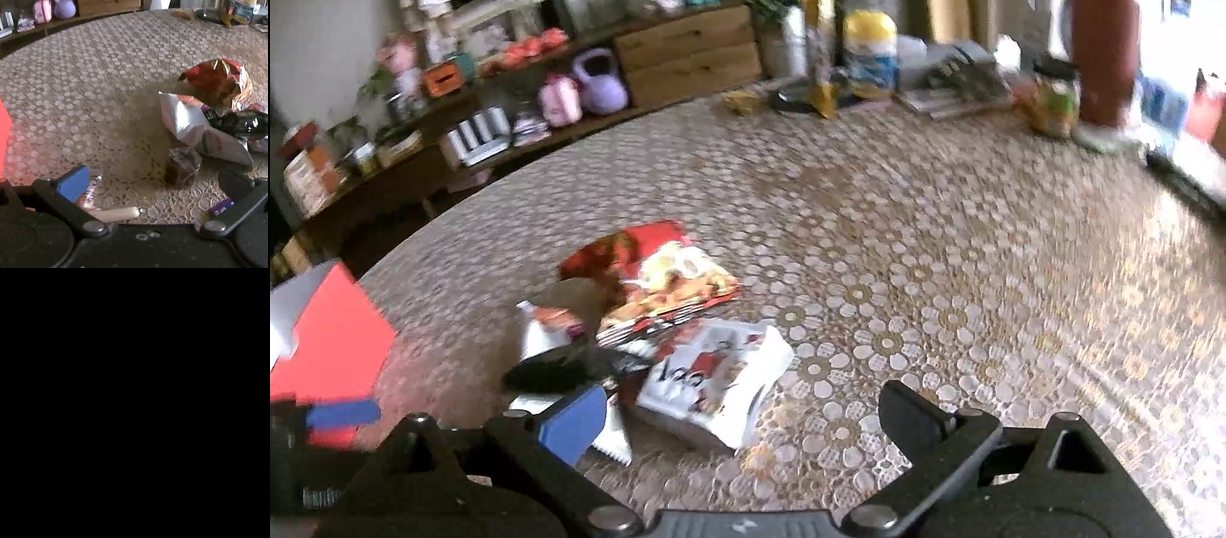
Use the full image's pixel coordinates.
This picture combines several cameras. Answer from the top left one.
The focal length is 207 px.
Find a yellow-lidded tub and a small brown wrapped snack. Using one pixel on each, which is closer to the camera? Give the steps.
Yellow-lidded tub: pixel (244, 4), depth ≈ 47.5 cm
Small brown wrapped snack: pixel (183, 166), depth ≈ 18.5 cm
Depths: 18.5 < 47.5
Closer: small brown wrapped snack
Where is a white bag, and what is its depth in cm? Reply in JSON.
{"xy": [187, 122], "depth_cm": 22.9}
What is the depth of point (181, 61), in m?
0.361
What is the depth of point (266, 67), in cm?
37.0
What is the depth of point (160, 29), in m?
0.455
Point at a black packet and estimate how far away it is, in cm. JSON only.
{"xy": [245, 124], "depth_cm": 18.2}
